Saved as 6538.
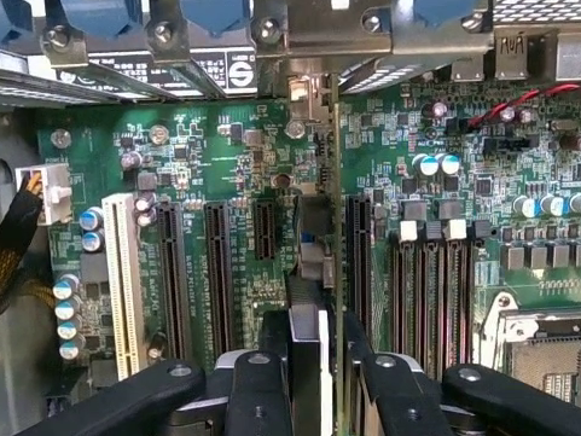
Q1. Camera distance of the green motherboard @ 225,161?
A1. 204 millimetres

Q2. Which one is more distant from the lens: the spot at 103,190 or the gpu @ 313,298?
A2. the spot at 103,190

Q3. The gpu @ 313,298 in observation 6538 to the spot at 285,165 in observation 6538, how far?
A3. 75 millimetres

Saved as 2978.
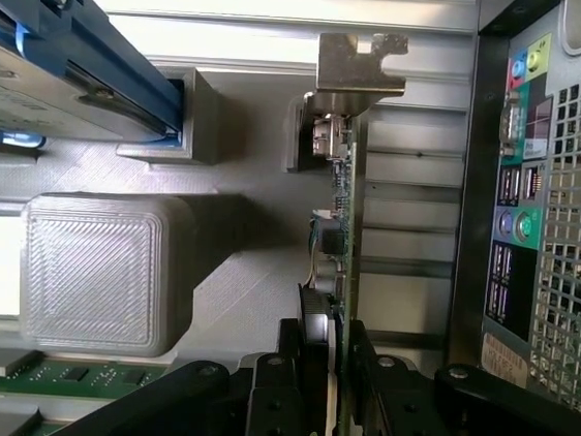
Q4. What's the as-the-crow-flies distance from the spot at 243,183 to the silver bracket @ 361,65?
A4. 115 millimetres

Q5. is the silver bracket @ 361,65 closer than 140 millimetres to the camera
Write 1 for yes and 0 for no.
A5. 1

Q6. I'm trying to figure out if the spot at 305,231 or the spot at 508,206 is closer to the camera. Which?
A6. the spot at 508,206

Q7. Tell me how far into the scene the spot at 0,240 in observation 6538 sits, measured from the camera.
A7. 141 millimetres

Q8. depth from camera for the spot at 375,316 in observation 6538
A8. 220 millimetres

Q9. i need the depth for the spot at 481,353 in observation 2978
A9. 198 millimetres

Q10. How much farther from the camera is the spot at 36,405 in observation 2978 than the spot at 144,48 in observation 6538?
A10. 123 millimetres

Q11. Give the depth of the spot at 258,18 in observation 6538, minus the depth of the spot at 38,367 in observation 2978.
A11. -115 millimetres

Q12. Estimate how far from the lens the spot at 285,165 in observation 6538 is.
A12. 206 millimetres

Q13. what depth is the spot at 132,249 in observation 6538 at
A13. 199 millimetres

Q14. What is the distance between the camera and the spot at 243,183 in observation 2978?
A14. 209 millimetres

